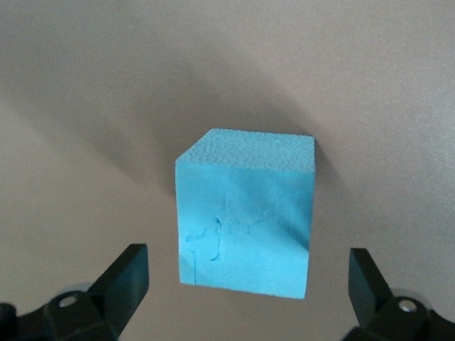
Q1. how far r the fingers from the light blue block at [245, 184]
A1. 5 centimeters.

